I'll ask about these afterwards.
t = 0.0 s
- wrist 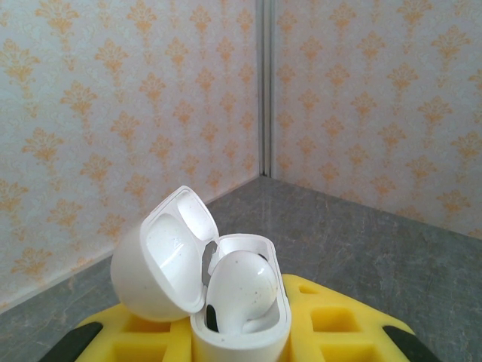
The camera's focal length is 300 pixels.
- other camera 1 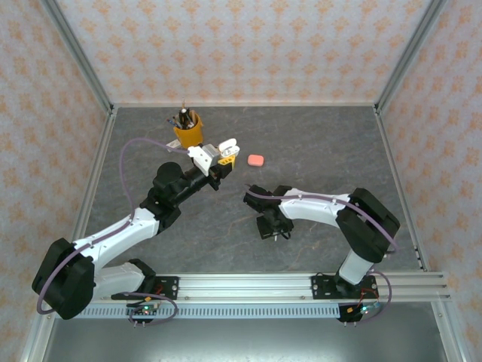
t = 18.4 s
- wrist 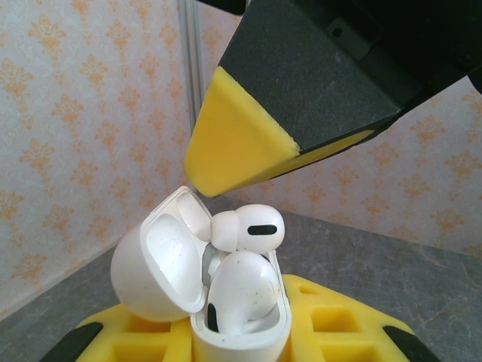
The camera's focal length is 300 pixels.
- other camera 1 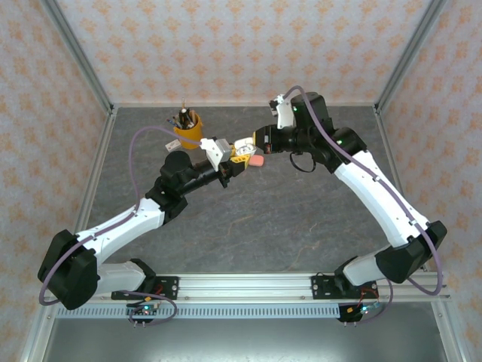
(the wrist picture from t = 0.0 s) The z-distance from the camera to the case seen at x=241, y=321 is 6.0 centimeters.
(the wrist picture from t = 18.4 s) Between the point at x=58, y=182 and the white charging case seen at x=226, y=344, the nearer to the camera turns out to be the white charging case seen at x=226, y=344.
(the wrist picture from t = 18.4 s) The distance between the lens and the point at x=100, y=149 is 60.5 centimeters.
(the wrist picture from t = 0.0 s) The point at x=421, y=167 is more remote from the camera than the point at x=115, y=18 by 13.8 centimeters.
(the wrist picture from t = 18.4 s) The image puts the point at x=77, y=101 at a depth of 54.5 centimeters.
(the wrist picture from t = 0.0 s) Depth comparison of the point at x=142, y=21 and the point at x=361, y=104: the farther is the point at x=361, y=104.
